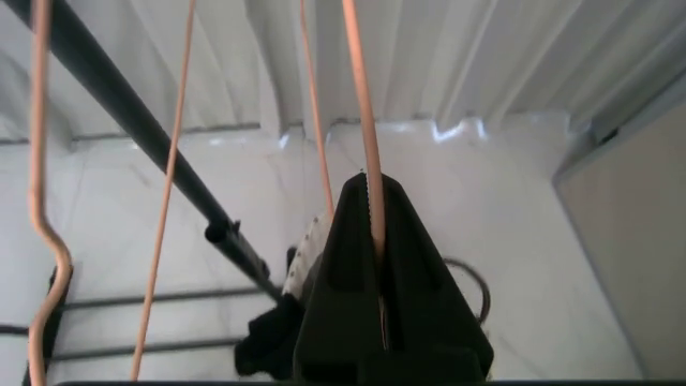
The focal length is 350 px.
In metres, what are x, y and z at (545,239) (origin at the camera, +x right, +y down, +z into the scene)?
(0.699, 0.156, 1.181)

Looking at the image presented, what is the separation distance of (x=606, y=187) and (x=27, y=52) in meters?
1.77

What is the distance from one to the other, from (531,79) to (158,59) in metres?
1.25

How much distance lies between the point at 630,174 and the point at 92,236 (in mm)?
1686

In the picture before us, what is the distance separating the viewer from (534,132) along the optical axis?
137.3cm

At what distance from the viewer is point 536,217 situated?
121.6 centimetres

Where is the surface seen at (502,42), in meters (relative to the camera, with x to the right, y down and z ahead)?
(0.488, -0.458, 1.042)

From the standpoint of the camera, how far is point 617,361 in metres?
1.02

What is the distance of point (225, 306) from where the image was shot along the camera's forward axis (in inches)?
41.92

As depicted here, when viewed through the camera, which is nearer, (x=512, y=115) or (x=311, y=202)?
(x=311, y=202)

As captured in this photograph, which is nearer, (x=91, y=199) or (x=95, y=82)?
(x=95, y=82)

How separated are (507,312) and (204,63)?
1.23 m

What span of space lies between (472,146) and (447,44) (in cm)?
43.7

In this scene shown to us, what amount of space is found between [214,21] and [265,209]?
0.59 meters

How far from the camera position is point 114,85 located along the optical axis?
209 millimetres

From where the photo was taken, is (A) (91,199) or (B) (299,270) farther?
(A) (91,199)

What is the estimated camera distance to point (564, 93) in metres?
1.32

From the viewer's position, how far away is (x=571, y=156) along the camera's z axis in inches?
51.93

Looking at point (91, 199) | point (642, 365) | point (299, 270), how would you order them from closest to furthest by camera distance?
point (299, 270) → point (642, 365) → point (91, 199)

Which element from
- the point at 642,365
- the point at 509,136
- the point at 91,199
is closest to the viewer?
the point at 642,365

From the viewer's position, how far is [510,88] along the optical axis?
3.917 feet

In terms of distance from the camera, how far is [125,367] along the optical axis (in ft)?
3.21

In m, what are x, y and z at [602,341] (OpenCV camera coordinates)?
(0.797, 0.448, 1.043)
